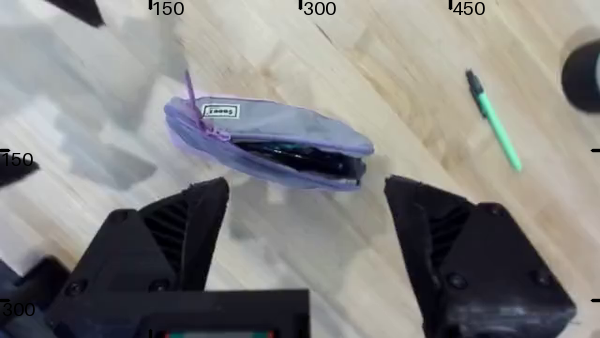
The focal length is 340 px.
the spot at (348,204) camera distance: 429 millimeters
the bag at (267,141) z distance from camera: 324 millimeters
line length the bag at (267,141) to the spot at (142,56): 194 millimeters
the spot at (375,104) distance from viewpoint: 427 millimeters
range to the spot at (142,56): 394 millimeters
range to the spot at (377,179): 432 millimeters
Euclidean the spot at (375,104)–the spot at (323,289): 241 millimeters
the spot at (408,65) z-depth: 429 millimeters
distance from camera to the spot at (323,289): 432 millimeters
